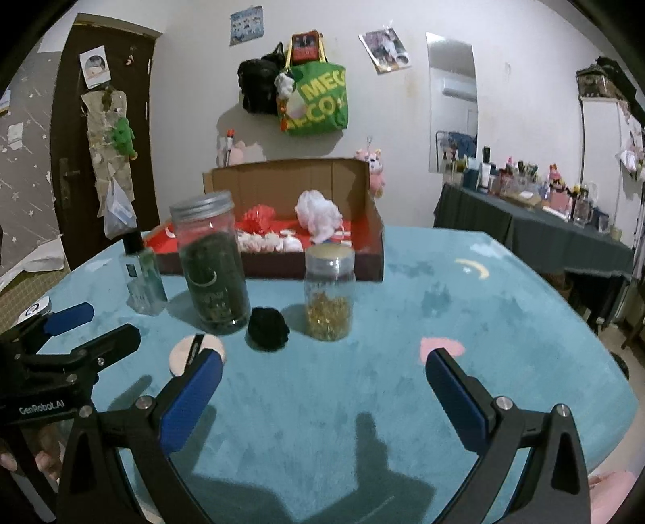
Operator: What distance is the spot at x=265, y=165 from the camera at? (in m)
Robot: 0.486 m
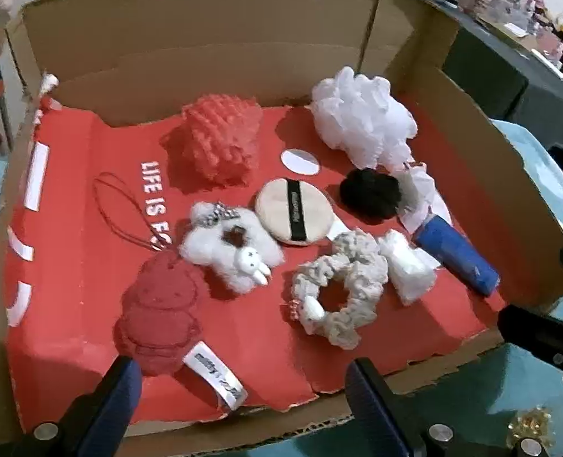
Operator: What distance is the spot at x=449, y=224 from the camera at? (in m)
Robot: 0.248 m
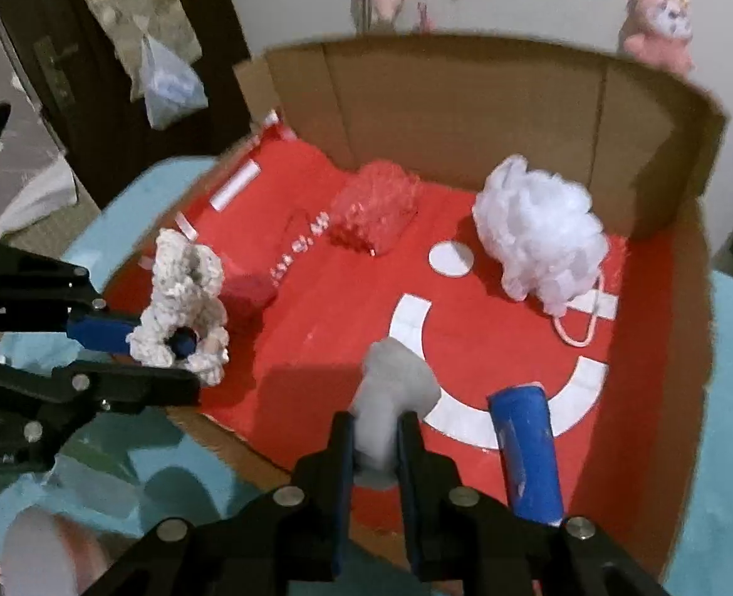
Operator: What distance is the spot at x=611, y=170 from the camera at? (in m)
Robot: 0.216 m
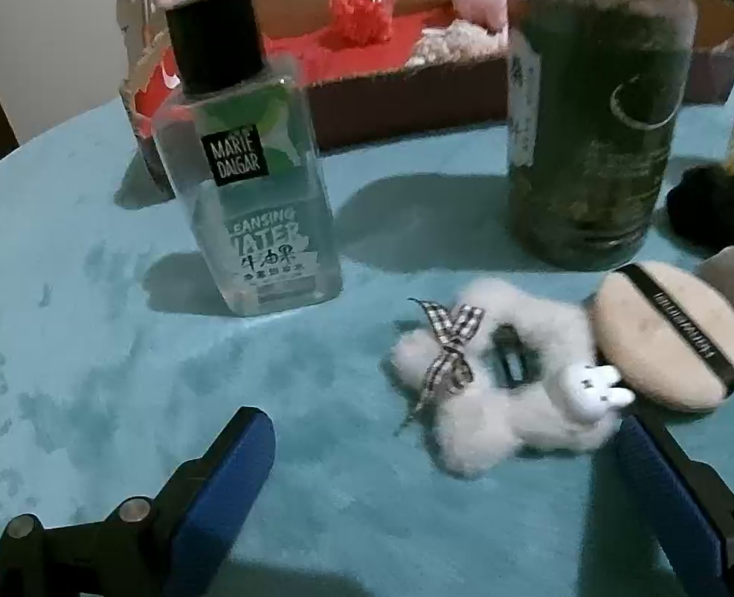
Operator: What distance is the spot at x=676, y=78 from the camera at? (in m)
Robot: 0.096 m
